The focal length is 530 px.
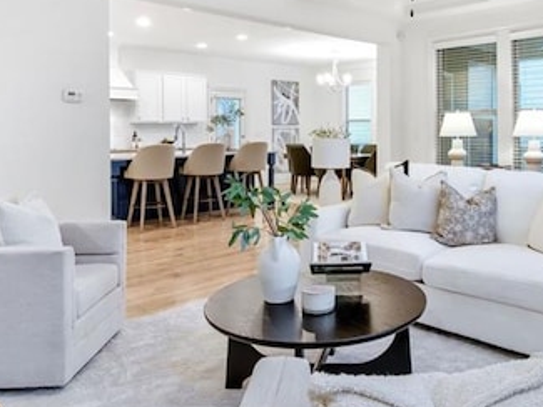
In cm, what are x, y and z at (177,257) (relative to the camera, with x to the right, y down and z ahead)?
(-81, 47, 513)

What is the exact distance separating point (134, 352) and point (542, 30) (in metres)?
4.71

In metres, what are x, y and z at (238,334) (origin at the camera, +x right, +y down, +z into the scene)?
(-0.11, 0.48, 2.11)

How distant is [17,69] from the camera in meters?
3.88

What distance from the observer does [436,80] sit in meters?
6.06

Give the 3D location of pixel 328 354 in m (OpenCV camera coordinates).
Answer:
(0.28, 0.69, 2.54)

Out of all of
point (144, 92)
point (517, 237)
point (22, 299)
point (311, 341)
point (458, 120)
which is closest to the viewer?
point (311, 341)

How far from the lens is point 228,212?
7.36 metres

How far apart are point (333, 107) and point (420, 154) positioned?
17.9 feet

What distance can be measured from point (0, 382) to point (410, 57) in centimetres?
530

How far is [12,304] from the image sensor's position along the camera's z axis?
8.58 ft

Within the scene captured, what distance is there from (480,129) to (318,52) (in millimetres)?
4695

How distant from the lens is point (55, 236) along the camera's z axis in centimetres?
292

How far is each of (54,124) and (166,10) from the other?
119 inches

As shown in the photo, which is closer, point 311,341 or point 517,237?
point 311,341

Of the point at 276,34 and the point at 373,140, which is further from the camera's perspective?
the point at 373,140

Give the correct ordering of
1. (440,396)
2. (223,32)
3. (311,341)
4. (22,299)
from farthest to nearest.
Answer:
(223,32), (22,299), (311,341), (440,396)

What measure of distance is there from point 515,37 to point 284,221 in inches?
163

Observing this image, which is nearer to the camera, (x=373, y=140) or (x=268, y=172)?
(x=268, y=172)

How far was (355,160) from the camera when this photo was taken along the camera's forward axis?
8792mm

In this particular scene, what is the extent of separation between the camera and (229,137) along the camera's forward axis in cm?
1057

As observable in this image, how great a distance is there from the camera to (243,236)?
92.3 inches

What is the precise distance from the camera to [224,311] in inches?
92.3
